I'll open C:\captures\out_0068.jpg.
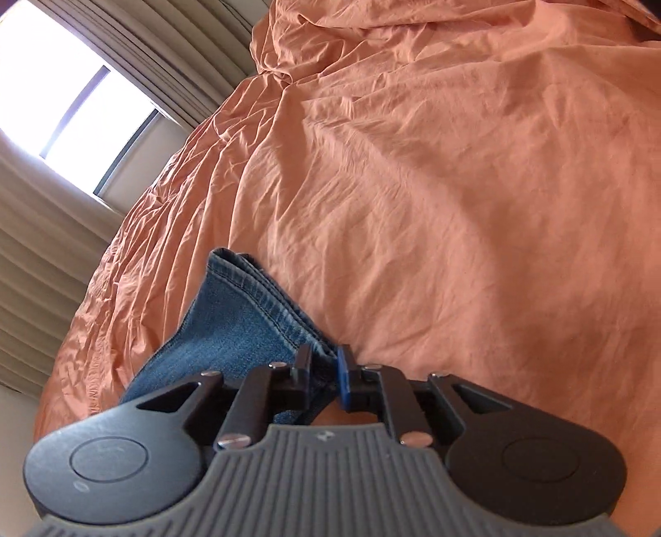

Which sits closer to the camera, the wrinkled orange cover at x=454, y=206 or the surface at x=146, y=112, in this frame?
wrinkled orange cover at x=454, y=206

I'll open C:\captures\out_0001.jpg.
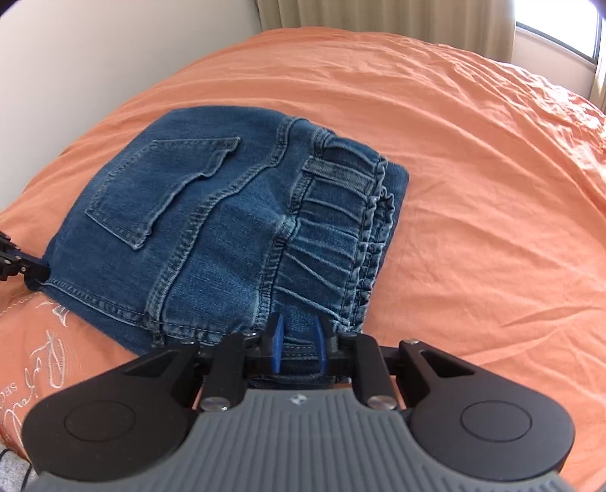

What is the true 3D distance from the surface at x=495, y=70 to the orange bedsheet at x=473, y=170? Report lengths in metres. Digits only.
0.555

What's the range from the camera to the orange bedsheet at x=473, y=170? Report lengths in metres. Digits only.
0.225

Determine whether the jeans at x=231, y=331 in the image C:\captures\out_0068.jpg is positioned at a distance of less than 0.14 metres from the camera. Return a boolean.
false

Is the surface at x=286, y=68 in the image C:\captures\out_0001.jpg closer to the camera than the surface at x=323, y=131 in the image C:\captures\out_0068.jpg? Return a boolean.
false

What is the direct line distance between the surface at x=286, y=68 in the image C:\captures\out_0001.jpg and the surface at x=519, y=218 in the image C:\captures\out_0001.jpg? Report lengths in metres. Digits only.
0.438

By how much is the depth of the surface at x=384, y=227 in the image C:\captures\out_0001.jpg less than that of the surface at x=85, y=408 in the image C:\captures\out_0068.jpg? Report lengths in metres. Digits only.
0.234

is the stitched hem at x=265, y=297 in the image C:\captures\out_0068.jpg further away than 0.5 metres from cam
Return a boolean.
false

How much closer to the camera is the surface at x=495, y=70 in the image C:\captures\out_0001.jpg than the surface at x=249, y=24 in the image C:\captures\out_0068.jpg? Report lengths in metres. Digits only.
0.711

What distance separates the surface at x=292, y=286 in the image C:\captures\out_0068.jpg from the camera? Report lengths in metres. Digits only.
0.212

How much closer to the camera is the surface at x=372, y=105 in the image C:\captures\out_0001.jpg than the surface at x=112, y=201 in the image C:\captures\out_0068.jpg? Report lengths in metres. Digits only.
0.954

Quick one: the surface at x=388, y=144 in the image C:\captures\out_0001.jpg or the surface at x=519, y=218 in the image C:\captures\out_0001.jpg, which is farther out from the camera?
surface at x=388, y=144 in the image C:\captures\out_0001.jpg

